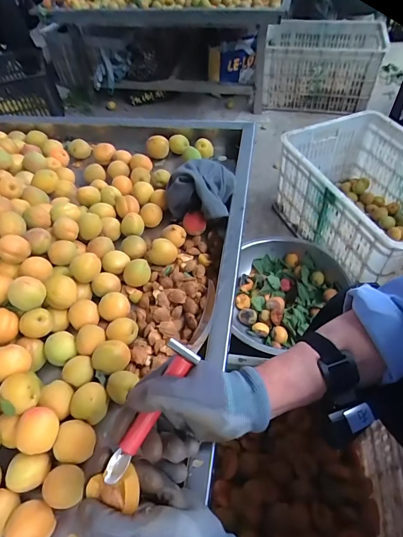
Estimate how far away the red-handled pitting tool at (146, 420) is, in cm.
31.0
